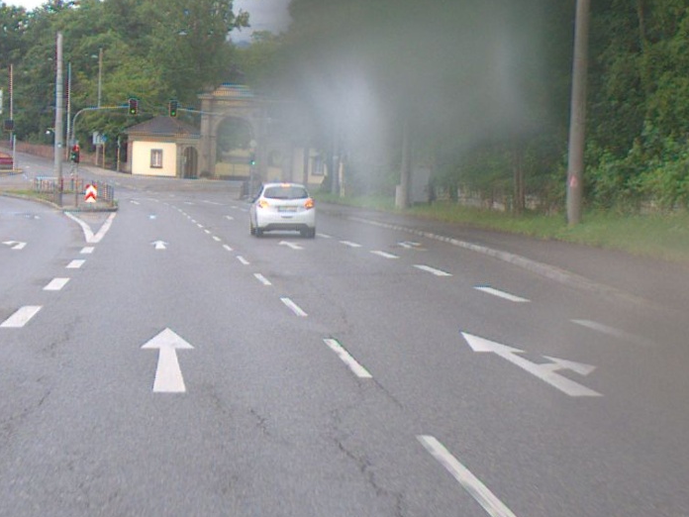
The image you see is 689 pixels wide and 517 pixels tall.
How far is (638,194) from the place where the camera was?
41403mm

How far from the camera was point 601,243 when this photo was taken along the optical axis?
35.9m

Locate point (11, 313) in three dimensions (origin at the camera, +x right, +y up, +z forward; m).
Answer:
(-4.04, -0.64, 19.21)

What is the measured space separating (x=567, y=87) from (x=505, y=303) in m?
28.0

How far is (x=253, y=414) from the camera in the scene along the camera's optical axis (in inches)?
436

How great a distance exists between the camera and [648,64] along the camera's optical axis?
44.4 m

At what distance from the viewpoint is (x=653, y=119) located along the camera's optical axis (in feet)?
153

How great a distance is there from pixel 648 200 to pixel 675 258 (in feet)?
37.6

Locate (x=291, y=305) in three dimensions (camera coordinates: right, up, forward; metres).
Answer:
(-0.71, -0.59, 21.07)

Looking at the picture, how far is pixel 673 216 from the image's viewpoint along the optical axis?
3840cm

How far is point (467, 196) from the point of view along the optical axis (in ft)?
211

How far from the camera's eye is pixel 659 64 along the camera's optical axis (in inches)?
1755

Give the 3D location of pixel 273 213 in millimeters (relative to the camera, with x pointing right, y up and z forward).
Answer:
(-1952, 1191, 43778)

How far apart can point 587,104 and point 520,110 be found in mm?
2272

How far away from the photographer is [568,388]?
1273cm
